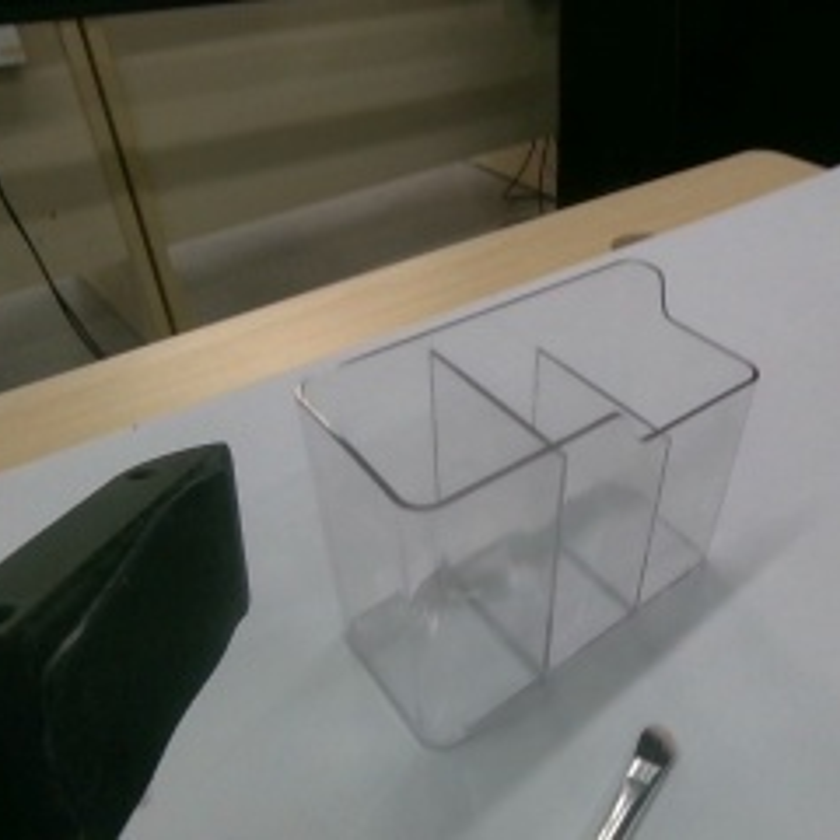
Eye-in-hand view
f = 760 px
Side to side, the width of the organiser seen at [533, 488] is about 13.9cm.
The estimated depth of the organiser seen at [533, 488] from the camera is 18.2cm.
